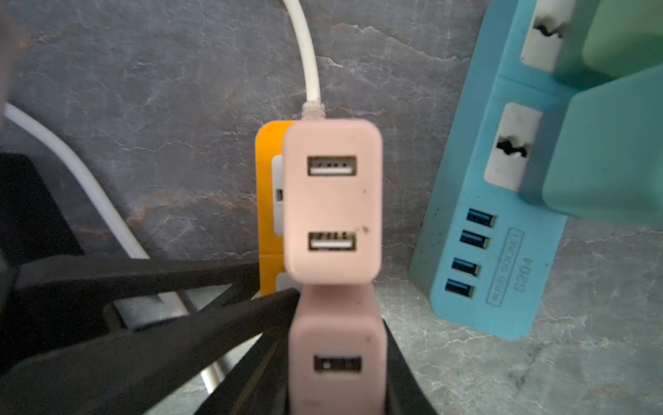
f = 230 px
Please report the distance between the lens and the spot at pixel [520, 134]. [metres] Leave out the unit. 0.102
Distance of the spot at pixel [241, 87] from the lens? [metres] Leave out the unit. 0.133
quick q: the spot at pixel [94, 207] under 0.059 metres from the cam? nope
Between the spot at pixel [487, 276] and the spot at pixel [427, 72], what's closest to the camera? spot at pixel [487, 276]
Estimate the true distance between the spot at pixel [473, 222] and the spot at pixel [480, 147]. [metres] Leave out the unit. 0.031
